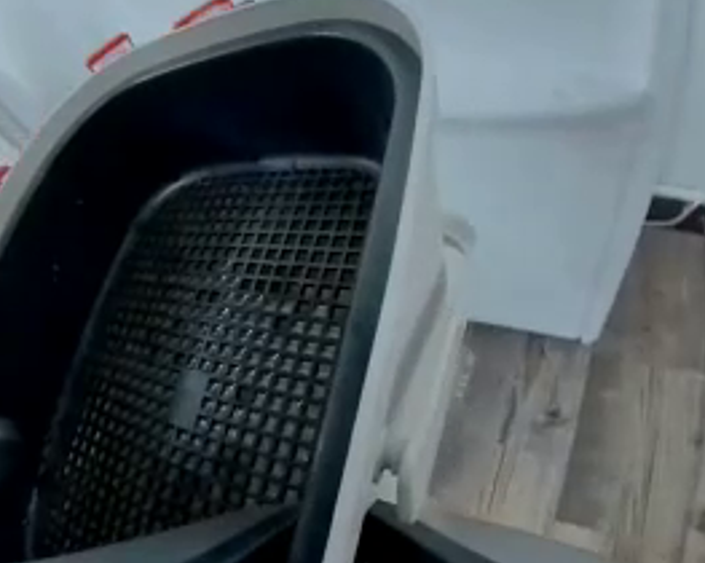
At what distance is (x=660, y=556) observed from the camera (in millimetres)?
392

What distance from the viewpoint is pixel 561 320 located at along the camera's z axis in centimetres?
54.5

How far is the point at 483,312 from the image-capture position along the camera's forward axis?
2.032 ft

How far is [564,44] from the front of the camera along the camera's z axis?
0.259 m

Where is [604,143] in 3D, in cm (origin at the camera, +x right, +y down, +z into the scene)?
(20.6, -11.5, 29.6)

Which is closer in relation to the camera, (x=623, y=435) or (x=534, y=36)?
(x=534, y=36)

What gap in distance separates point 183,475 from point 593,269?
1.513 ft

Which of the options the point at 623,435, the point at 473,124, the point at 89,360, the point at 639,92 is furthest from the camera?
the point at 623,435

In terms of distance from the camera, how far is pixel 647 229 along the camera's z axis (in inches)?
25.55

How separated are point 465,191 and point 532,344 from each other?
1.047 ft

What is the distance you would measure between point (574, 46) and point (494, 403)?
48.3 cm

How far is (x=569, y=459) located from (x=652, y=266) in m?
0.365

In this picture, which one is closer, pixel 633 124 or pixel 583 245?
pixel 633 124

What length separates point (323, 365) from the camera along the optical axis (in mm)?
145

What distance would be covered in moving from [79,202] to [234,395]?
0.115m

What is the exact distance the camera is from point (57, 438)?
151mm

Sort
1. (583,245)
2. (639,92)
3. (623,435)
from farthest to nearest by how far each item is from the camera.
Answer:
(623,435) → (583,245) → (639,92)

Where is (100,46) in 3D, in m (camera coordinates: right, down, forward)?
(-0.566, -0.542, 0.766)

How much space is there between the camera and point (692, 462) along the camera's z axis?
0.440 metres

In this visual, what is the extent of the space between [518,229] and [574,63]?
0.648 ft

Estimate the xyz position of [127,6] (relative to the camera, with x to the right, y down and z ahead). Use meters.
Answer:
(-0.432, -0.543, 0.649)

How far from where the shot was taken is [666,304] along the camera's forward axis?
0.572m
